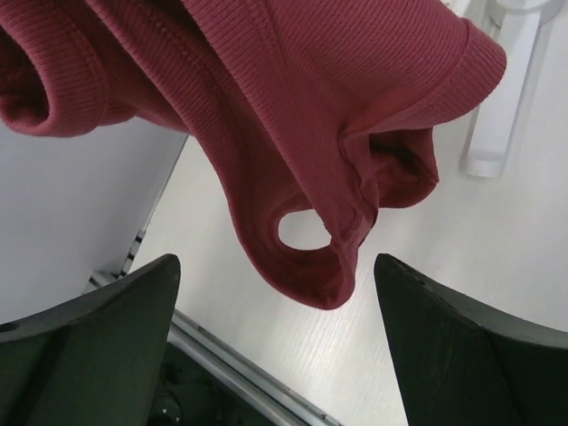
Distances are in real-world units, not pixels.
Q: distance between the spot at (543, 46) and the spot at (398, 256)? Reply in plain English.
Estimated: 23.6 cm.
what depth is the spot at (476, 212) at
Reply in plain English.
About 31.3 cm.
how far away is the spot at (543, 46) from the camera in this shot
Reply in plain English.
I'd estimate 32.4 cm.
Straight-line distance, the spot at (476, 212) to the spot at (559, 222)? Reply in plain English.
I get 6.0 cm.
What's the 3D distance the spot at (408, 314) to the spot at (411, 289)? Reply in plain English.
Around 0.9 cm, point to point.
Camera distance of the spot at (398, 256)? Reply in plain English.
33.6 cm, roughly.
